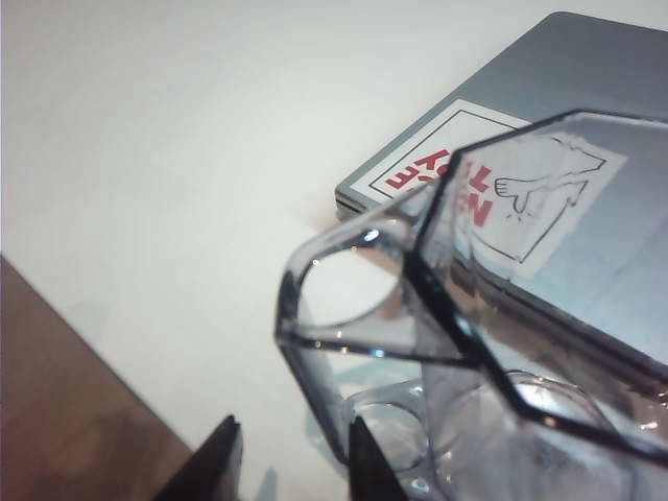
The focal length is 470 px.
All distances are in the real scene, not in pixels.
(1) Between the spot at pixel (454, 85) and the spot at pixel (130, 420), how far is it? Roughly is fine.
Solution: ~269 mm
(2) As seen in the photo, which lies farther from the camera: the spot at pixel (182, 26) or the spot at pixel (220, 270)?
Solution: The spot at pixel (182, 26)
(3) How much greater is the camera distance to the spot at pixel (454, 85) than to the spot at pixel (130, 420)? Roughly is fine.
Solution: ~140 mm
(4) At what distance from the camera does the spot at pixel (600, 333) appear? Roughly is fine.
Solution: ~160 mm
(5) Give me the depth of the spot at pixel (46, 480). Roughly is fine.
Solution: ~163 mm
(6) Give the depth of the spot at pixel (331, 229) relative to the camera. Roughly is fine.
Solution: ~228 mm
(7) I'm wondering how far the spot at pixel (331, 229) is from the spot at pixel (46, 480). Roughly is fine.
Solution: ~147 mm
